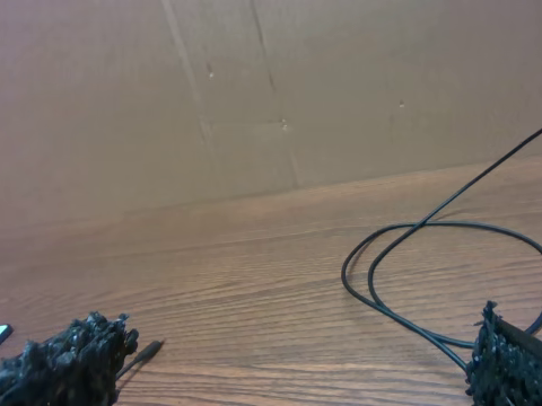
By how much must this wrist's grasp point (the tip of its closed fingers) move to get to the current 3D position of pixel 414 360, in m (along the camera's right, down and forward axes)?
(0.107, 0.091, 0.188)

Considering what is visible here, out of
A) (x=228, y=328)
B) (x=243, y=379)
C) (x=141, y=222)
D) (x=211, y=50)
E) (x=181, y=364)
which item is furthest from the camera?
(x=141, y=222)

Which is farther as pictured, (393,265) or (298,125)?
(298,125)

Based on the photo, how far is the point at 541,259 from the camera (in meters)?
0.34

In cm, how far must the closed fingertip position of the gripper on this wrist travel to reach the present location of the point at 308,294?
30.4

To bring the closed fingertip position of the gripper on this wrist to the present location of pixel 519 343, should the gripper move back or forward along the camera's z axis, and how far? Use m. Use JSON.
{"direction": "back", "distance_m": 0.022}

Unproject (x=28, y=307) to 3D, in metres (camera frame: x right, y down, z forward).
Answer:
(-0.338, 0.146, 0.539)

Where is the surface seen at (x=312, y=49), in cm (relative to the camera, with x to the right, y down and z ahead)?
(6.3, -23.4, 55.0)

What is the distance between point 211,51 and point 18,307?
47.4 cm

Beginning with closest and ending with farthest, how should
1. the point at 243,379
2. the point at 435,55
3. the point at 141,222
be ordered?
1. the point at 243,379
2. the point at 435,55
3. the point at 141,222

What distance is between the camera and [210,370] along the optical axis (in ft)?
1.11

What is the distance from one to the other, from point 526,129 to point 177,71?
55.8 centimetres

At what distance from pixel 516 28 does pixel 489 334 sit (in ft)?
1.78

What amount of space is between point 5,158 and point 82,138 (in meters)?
0.21

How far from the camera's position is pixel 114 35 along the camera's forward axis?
62.8 cm

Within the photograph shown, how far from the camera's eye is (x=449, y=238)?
1.333 feet

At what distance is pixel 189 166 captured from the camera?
2.287ft

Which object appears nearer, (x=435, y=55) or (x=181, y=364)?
(x=181, y=364)

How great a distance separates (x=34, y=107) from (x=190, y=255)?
46.2 centimetres

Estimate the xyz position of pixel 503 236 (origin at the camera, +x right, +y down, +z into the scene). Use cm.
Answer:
(25.6, 3.7, 38.3)

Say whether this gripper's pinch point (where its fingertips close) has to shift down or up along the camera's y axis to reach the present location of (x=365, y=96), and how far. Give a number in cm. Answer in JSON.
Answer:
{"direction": "up", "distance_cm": 20.0}

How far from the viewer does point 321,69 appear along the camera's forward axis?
0.56 m

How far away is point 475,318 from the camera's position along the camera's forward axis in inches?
11.78

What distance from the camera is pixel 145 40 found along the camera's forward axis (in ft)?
2.02

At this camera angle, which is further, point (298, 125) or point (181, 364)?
point (298, 125)

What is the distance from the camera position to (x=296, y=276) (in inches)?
16.74

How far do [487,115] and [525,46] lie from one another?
10.1cm
